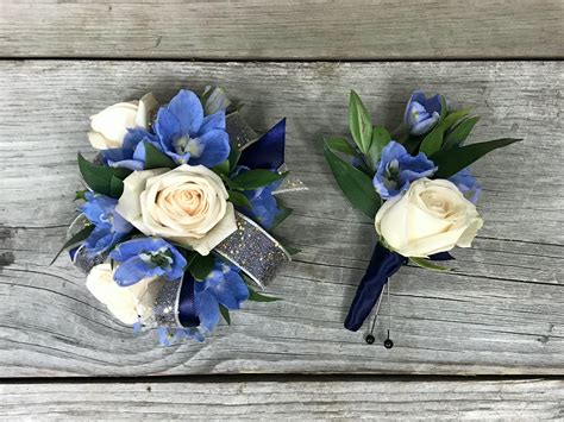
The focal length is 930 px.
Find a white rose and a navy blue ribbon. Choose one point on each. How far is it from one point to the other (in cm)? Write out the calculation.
White rose: at (179, 206), depth ≈ 38.6 cm
Navy blue ribbon: at (377, 283), depth ≈ 44.9 cm
Difference across the image ≈ 9.6 cm
Depth difference = 44.9 - 38.6 = 6.3 cm
Straight-line distance = √(difference across the image² + depth difference²) = √(9.6² + 6.3²) = 11.5 cm
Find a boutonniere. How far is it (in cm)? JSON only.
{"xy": [409, 189], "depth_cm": 40.2}
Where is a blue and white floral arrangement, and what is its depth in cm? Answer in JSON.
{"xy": [180, 213], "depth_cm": 38.5}
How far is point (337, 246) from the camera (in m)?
0.471
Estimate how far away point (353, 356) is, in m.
0.473
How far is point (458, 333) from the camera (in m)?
0.471
